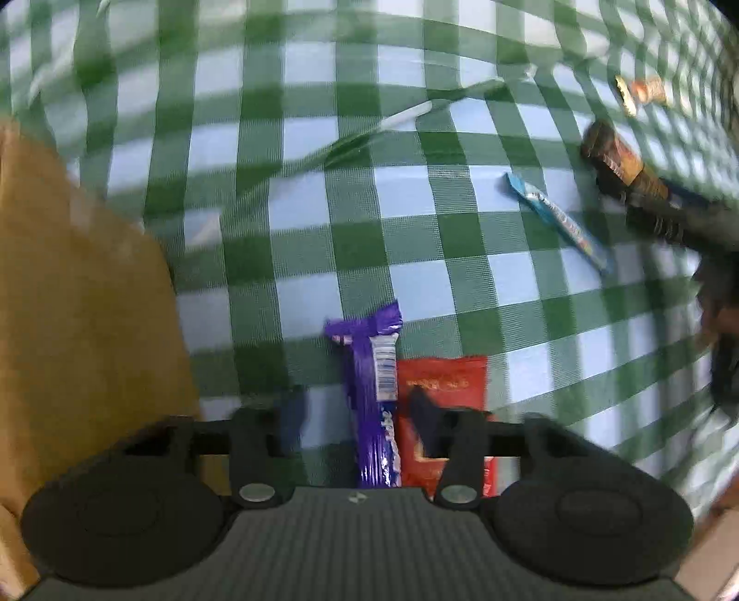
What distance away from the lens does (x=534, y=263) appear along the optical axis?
0.627ft

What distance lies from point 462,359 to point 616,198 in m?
0.19

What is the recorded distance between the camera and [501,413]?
0.579ft

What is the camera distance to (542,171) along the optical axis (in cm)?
20.0

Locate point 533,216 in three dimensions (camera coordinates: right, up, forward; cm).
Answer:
(11.1, 5.9, 19.5)

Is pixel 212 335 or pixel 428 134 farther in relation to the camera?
pixel 428 134

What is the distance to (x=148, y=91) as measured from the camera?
0.17 metres

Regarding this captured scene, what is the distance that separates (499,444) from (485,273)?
0.398 feet

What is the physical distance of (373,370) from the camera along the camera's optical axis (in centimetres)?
15.2

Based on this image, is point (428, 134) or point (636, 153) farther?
point (636, 153)

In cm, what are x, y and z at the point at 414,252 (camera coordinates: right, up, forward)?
(3.0, 3.0, 18.3)

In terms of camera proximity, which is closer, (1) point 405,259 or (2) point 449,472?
(2) point 449,472

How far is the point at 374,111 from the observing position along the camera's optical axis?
0.19 m

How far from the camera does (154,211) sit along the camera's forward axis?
0.17 m

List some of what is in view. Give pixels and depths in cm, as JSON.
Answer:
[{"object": "purple bar", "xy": [375, 402], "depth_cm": 14.7}, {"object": "green check cloth", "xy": [324, 185], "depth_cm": 18.2}, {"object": "brown bar", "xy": [619, 167], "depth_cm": 19.3}, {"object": "red packet", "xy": [451, 384], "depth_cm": 17.2}, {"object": "blue stick", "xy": [554, 222], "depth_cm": 19.5}]

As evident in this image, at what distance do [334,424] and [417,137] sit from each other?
6.78 inches

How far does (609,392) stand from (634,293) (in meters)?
0.08

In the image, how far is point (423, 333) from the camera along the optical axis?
0.584 ft
